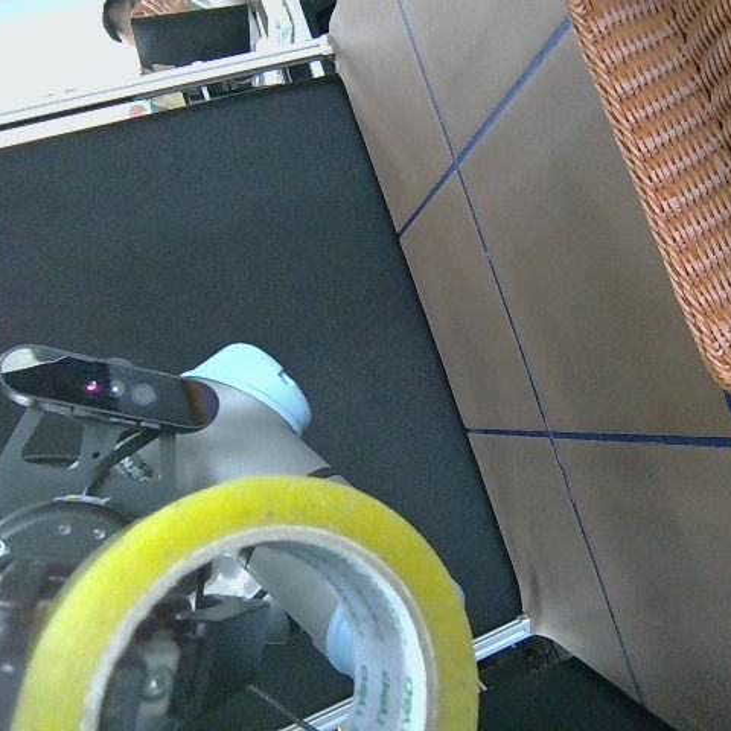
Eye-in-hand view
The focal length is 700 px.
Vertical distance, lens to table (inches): 14.8
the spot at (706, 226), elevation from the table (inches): 1.6
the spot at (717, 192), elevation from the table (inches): 1.0
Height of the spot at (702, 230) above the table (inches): 1.7
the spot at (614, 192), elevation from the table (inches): 0.0
